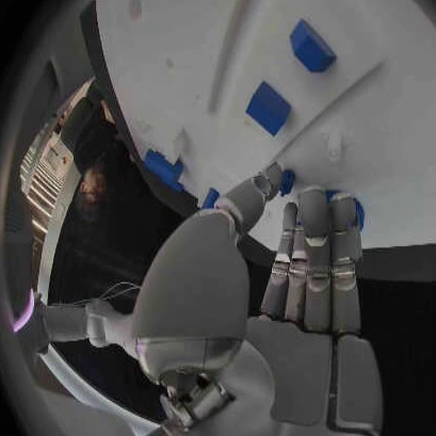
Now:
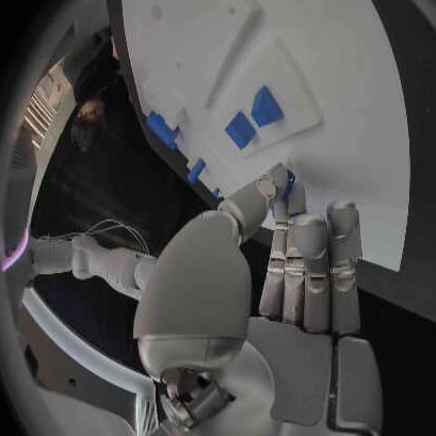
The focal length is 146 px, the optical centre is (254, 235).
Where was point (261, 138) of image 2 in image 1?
[298, 113]
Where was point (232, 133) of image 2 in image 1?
[259, 115]
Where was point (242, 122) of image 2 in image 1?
[269, 95]
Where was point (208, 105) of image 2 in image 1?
[212, 104]
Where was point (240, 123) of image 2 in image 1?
[266, 97]
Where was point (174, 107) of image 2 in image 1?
[171, 132]
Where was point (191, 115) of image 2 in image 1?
[192, 135]
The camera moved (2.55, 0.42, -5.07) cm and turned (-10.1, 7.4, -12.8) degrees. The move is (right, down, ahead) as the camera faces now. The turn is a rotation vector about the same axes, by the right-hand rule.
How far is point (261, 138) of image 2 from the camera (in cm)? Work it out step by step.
Match in image 1: (298, 113)
Lens distortion: too large to triangulate
Depth by eye ≈ 11.9 cm
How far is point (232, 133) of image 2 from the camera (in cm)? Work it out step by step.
Match in image 1: (259, 115)
Lens distortion: too large to triangulate
Depth by eye ≈ 11.2 cm
